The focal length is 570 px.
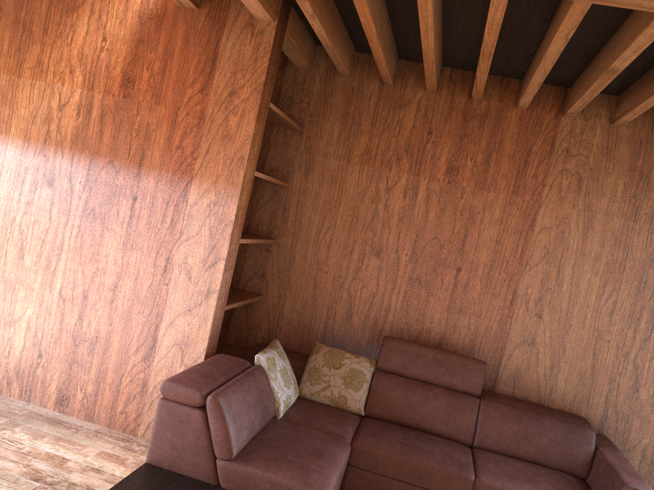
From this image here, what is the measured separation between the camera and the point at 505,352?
350 centimetres

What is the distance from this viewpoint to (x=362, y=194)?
12.0 ft

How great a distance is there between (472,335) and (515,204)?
2.80 feet

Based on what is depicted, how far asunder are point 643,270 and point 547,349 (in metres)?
0.73

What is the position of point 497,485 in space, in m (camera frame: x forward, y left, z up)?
(2.75, -0.79, -1.15)

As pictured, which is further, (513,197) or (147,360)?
(513,197)

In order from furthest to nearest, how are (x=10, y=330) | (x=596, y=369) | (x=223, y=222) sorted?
(x=596, y=369)
(x=10, y=330)
(x=223, y=222)

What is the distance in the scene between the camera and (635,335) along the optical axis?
11.0ft

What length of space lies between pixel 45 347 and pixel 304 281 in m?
1.56

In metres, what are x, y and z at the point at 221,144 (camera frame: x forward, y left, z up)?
(2.94, 0.60, 0.54)

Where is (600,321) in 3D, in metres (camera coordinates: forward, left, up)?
(3.40, -1.59, -0.44)

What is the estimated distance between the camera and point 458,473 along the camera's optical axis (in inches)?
110

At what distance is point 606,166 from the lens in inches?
133

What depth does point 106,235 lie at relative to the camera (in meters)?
3.07

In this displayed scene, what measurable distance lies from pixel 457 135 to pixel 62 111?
230 centimetres

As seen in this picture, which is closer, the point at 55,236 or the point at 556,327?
the point at 55,236

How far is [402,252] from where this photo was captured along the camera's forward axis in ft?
11.9

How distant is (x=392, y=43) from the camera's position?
10.6 feet

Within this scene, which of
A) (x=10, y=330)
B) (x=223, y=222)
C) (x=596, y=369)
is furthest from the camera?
(x=596, y=369)

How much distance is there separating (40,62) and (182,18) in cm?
87

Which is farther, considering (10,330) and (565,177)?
(565,177)

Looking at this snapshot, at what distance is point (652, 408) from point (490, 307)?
109cm

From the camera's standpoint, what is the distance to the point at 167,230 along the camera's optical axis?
3.00 m
